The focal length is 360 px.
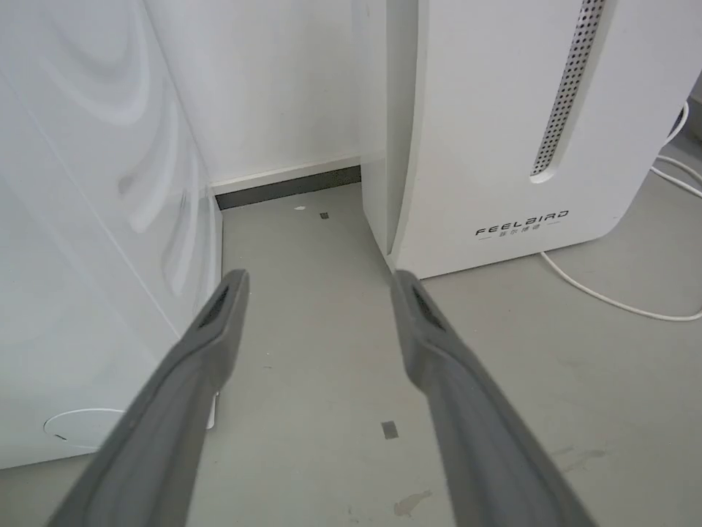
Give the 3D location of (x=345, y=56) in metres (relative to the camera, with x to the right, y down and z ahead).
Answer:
(-0.010, -0.376, 0.649)

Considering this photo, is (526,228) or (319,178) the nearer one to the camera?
(526,228)

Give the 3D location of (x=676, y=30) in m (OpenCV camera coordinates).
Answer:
(0.345, -0.246, 0.392)

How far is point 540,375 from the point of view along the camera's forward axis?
1.630ft

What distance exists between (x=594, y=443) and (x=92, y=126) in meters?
0.61

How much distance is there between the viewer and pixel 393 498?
0.41 meters

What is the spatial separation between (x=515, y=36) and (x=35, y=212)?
0.42 m

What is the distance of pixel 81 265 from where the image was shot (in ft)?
0.74

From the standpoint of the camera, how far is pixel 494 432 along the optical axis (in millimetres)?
70

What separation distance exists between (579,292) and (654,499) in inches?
11.02

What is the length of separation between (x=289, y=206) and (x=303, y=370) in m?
0.41

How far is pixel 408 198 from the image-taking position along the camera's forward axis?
18.62 inches

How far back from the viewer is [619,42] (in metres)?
0.38

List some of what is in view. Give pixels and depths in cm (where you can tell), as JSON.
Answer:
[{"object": "white cable", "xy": [674, 318]}, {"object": "white slanted FEELBIRD appliance", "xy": [526, 118], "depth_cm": 41.8}]

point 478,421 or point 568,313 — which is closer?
point 478,421

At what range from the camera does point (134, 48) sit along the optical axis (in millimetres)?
430

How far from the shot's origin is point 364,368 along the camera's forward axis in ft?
1.70

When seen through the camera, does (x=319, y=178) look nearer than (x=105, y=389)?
No
